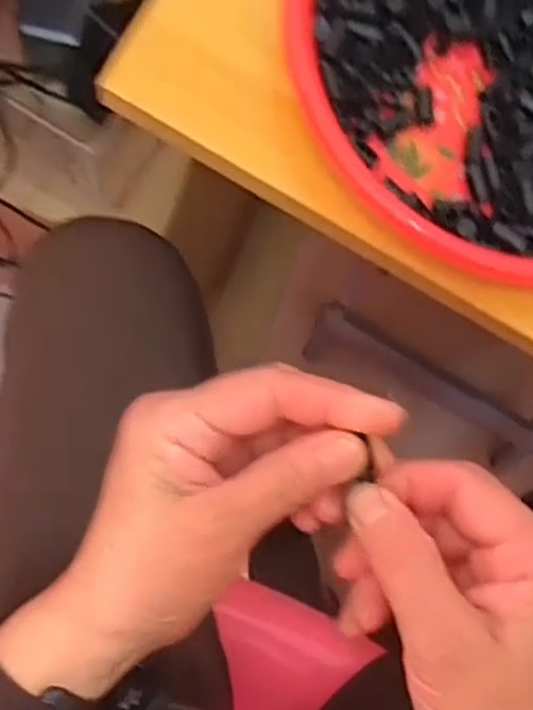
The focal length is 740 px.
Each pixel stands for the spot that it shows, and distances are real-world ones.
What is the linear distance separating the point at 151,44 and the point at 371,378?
56.2 cm

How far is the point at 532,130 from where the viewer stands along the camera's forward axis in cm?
38.3

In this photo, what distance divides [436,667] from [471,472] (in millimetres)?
67

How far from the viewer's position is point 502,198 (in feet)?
1.252

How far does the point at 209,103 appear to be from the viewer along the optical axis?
399 mm

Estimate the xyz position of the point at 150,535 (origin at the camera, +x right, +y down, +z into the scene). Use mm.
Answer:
(-39, 61, 238)

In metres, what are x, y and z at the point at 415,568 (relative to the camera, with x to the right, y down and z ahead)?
(0.048, 0.070, 0.229)

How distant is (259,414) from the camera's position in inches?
9.81

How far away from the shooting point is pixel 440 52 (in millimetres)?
412

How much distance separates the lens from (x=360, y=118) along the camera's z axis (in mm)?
390

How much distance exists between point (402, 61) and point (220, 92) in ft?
0.293

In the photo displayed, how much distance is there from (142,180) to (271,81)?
283 millimetres

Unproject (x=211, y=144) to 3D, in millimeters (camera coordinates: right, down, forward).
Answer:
(-27, -97, 395)

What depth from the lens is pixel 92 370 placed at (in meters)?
0.430

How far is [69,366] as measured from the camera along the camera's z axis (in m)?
0.424

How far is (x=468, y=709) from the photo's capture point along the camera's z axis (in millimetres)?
213
